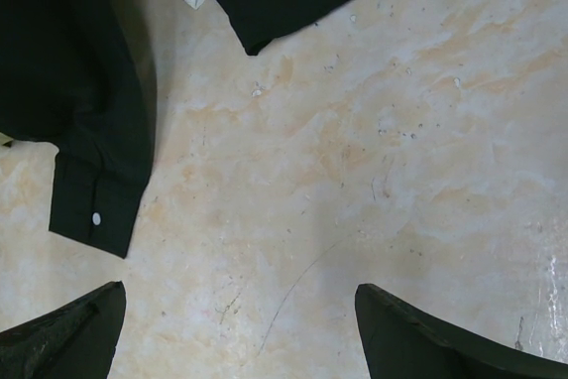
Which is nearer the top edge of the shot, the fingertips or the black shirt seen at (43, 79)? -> the black shirt seen at (43, 79)
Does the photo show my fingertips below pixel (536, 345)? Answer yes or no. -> no
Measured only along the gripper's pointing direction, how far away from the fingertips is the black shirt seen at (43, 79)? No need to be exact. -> 19 centimetres
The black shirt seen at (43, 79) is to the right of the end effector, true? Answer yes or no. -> no
